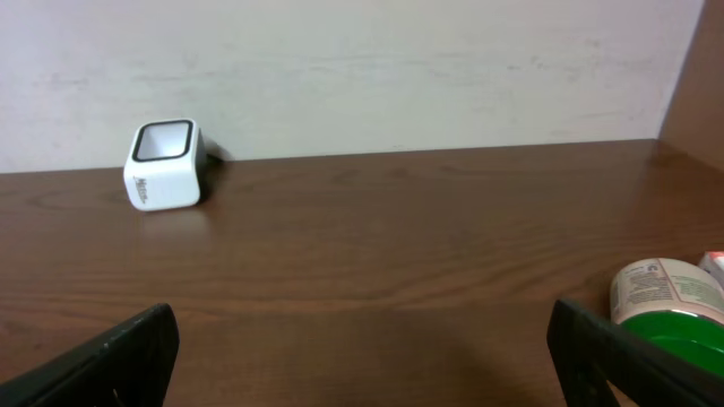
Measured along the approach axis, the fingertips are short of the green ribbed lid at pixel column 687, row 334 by 97 mm.
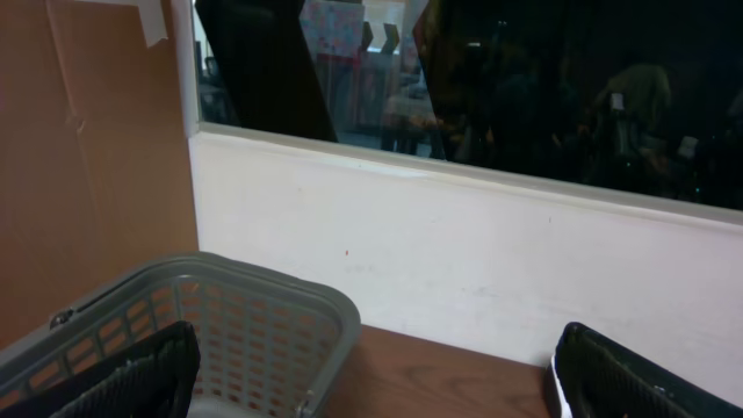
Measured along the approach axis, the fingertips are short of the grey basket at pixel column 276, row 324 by 308 mm.
